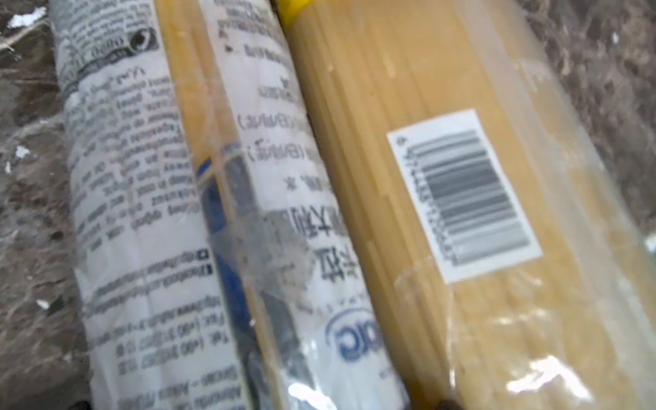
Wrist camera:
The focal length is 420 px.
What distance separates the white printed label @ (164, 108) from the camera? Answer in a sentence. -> Looking through the camera, the white printed label @ (164, 108) is about 8.9 centimeters away.
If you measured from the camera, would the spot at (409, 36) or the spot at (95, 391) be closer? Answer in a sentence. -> The spot at (409, 36) and the spot at (95, 391) differ in depth, and the closer of them is the spot at (95, 391).
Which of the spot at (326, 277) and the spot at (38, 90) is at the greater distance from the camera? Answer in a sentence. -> For the spot at (326, 277) versus the spot at (38, 90), the deeper object is the spot at (38, 90).
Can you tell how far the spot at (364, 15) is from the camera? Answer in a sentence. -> In this image, the depth of the spot at (364, 15) is roughly 12.7 centimeters.
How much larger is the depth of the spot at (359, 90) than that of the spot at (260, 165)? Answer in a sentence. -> Measured from the camera, the spot at (359, 90) sits behind the spot at (260, 165) by 2.9 centimeters.
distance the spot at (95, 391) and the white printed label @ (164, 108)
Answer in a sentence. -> The straight-line distance between the spot at (95, 391) and the white printed label @ (164, 108) is 5.6 centimeters.
